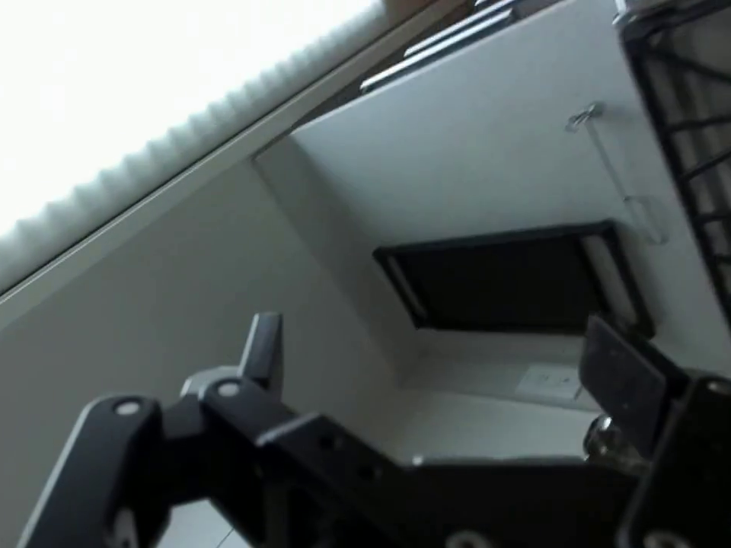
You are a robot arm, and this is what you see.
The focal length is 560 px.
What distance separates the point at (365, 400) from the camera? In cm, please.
127.9
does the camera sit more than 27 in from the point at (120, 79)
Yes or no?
Yes
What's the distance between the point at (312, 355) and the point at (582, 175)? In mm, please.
647
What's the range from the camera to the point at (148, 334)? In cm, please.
99.0
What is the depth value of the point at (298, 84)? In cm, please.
131.1
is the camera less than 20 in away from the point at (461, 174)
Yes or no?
No
